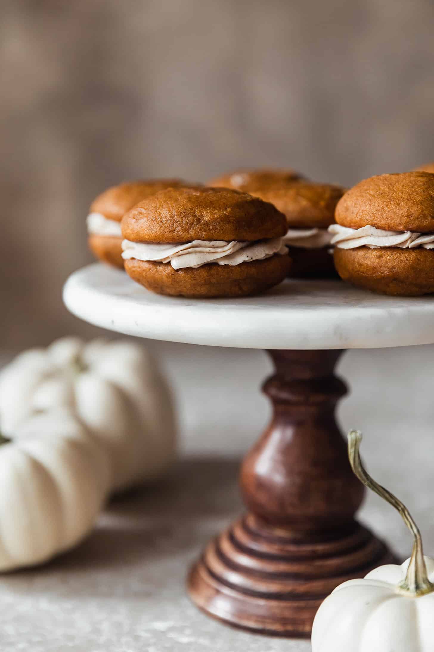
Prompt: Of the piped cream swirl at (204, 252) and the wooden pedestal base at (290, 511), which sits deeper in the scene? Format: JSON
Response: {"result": "wooden pedestal base"}

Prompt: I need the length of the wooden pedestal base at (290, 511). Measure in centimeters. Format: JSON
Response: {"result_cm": 13.5}

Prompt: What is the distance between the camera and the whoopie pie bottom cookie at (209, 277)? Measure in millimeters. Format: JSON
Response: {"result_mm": 514}

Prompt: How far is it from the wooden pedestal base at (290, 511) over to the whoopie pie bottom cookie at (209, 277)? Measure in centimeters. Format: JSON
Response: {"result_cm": 13.8}

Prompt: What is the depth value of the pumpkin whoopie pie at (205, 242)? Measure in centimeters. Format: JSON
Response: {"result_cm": 51.1}

